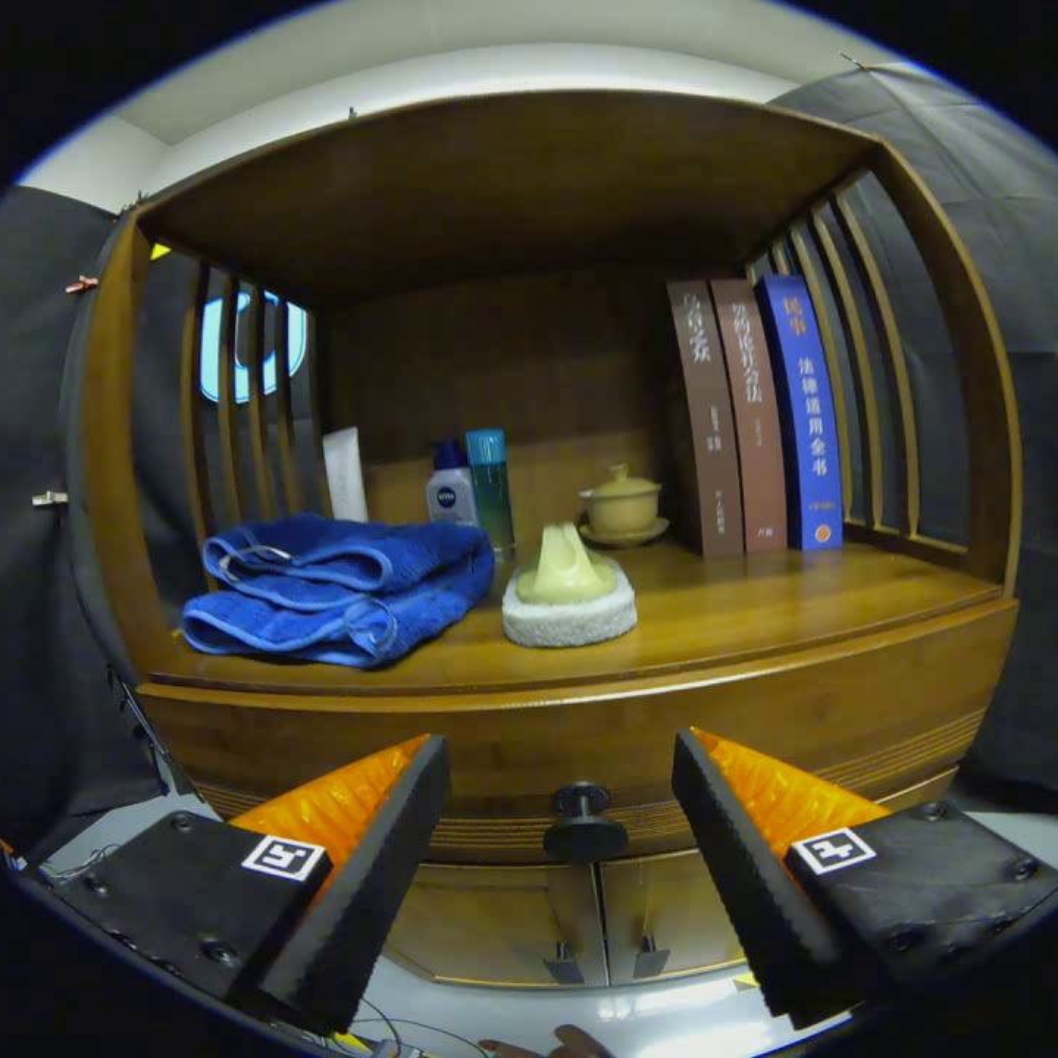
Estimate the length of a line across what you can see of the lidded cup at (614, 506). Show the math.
True size ≈ 7.1 cm
Edge pixels: (584, 506), (659, 506)
Apparent size = 659 - 584 = 75 px
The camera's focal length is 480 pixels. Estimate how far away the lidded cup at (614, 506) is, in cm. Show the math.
Distance from the camera = focal length × true size / apparent size = 480 × 7.1 / 75 = 45.4 cm
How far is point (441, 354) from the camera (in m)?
0.500
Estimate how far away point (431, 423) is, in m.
0.518
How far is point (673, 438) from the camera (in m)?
0.452
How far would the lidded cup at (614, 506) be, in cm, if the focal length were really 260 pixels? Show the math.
Distance from the camera = focal length × true size / apparent size = 260 × 7.1 / 75 = 24.6 cm
